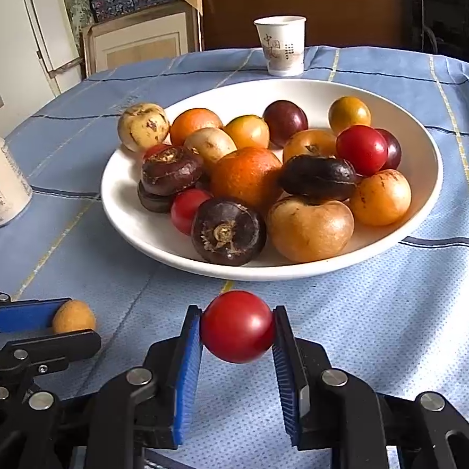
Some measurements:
Sliding the white round plate at [320, 97] straight sideways out of the frame, which way is the shorter trip, right or left? Answer: Right.
Cutting a taut straight cable from the camera to each object, which object, the red tomato at [237, 330] or the orange fruit at [246, 174], gets the longer cable? Answer: The orange fruit.
